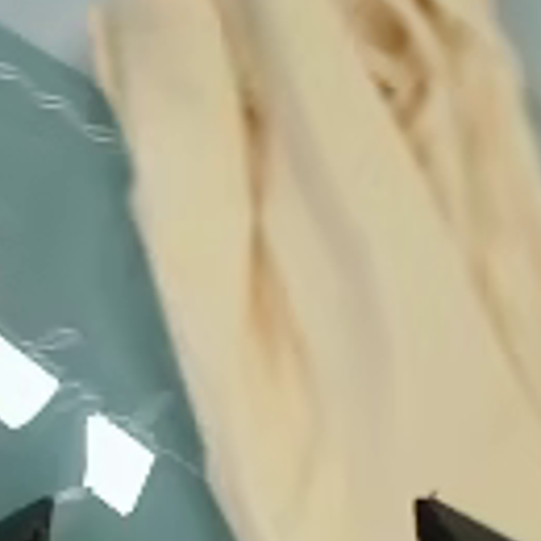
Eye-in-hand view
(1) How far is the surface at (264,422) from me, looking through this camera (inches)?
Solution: About 14.9 inches from the camera.
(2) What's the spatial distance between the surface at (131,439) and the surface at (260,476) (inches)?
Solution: Estimated: 4.4 inches.
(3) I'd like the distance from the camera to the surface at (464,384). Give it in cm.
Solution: That's 36.0 centimeters.
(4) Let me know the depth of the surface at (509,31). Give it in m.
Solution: The depth is 0.351 meters.
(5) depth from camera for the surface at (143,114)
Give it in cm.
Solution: I'd say 41.3 centimeters.
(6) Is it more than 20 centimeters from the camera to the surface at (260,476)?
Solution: Yes
